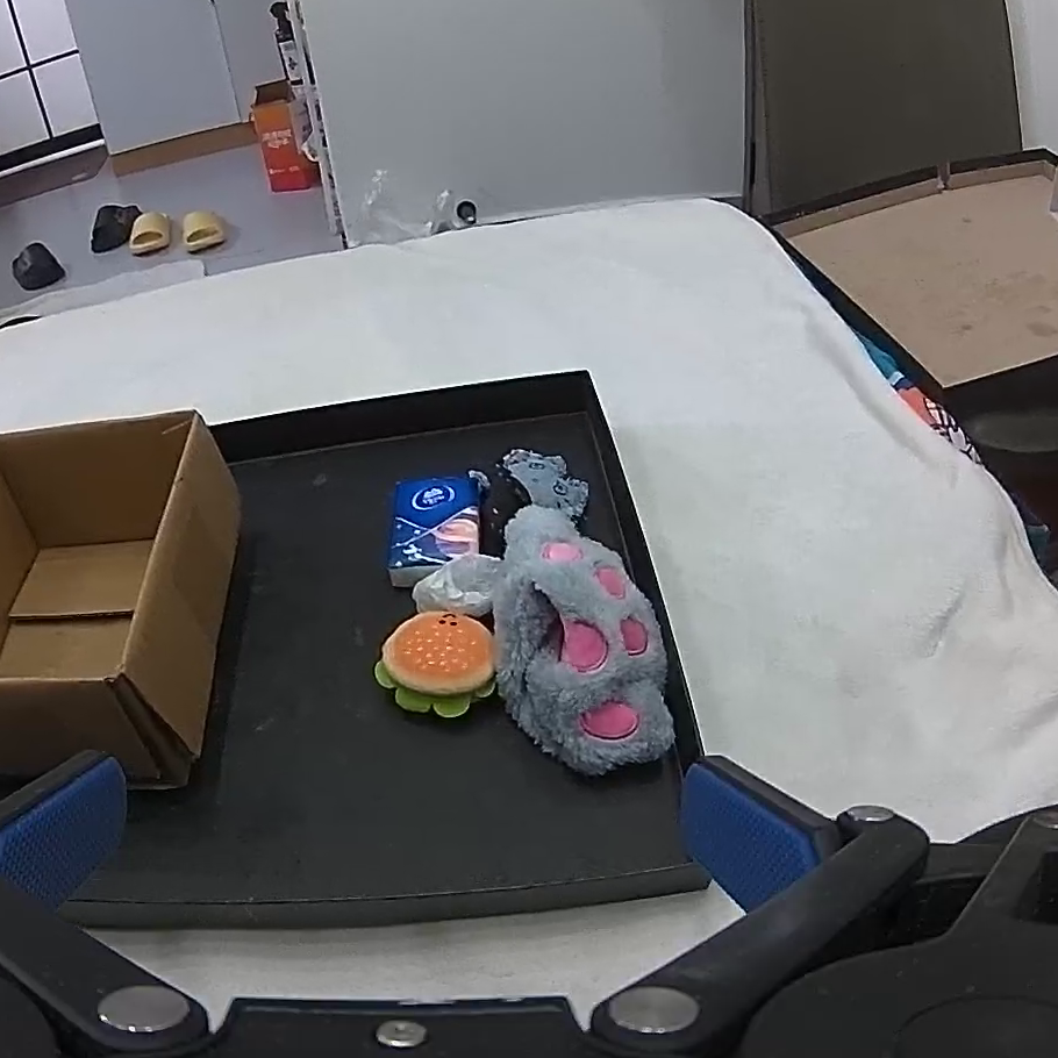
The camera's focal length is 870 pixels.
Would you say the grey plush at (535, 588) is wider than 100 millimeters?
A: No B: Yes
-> A
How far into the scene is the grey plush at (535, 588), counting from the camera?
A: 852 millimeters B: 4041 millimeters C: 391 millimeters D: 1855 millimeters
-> C
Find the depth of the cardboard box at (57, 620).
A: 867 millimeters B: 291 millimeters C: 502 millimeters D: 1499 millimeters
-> C
